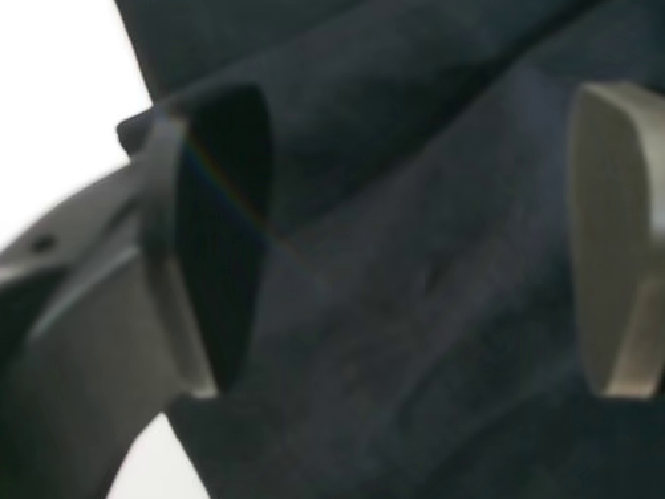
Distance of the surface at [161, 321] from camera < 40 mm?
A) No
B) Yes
A
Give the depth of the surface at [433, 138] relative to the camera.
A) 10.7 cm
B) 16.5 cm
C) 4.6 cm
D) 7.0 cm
B
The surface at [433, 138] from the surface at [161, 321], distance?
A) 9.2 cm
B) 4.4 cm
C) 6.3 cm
A
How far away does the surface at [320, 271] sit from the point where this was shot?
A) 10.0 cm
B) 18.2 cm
B
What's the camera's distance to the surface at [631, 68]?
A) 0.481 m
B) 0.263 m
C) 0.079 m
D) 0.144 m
D
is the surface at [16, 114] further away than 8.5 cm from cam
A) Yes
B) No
A
